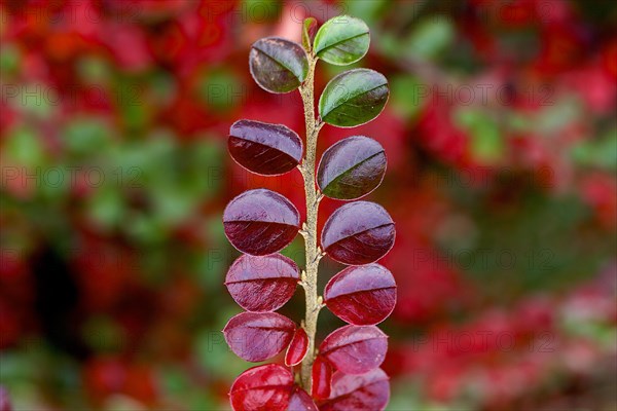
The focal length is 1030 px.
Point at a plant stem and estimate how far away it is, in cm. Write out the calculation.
Pixel: (310, 222)
Edges: (310, 55), (310, 391)
Size in pixels = 391 - 55 = 336 px
Real size ~ 4.4 cm
Depth = focal length * real size / size in pixels = 1030 * 4.4 / 336 = 13.5 cm
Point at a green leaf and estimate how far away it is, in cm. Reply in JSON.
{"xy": [354, 98], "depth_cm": 13.6}
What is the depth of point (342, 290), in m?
0.146
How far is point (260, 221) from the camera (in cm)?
13.8
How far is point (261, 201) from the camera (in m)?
0.139
